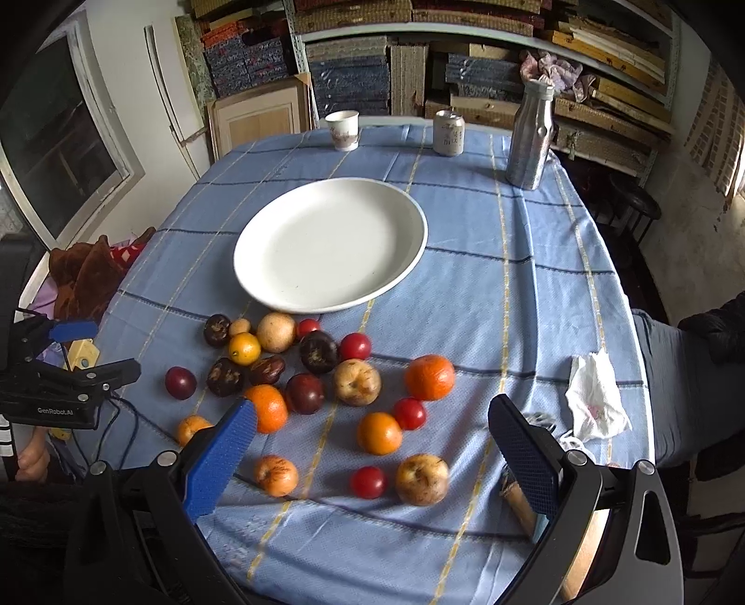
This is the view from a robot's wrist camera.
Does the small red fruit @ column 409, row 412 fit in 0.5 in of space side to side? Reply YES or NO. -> NO
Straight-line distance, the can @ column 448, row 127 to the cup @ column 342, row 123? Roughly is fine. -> 22 cm
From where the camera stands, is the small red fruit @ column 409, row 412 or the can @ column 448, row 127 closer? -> the small red fruit
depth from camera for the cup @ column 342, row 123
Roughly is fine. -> 50 cm
